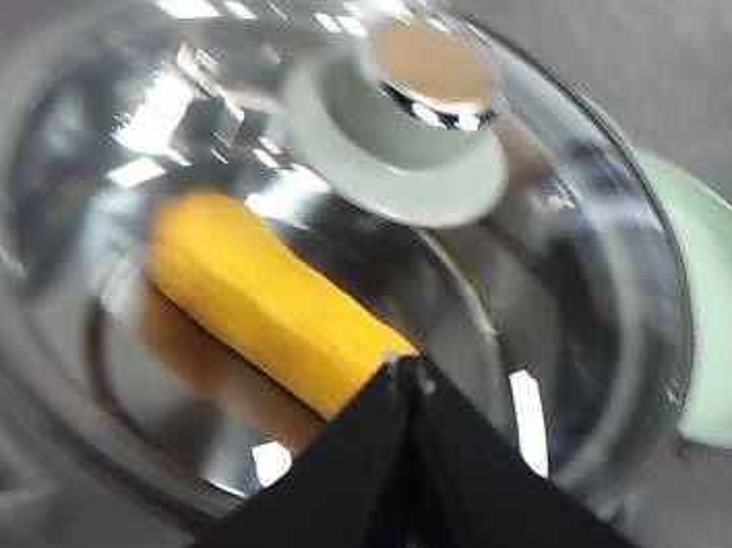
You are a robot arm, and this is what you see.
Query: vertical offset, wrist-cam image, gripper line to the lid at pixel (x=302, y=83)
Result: up by 0.8 centimeters
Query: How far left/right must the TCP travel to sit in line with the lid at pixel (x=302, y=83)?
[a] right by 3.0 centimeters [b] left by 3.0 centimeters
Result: b
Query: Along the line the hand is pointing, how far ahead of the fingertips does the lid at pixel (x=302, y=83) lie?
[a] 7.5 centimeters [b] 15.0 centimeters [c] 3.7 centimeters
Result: b
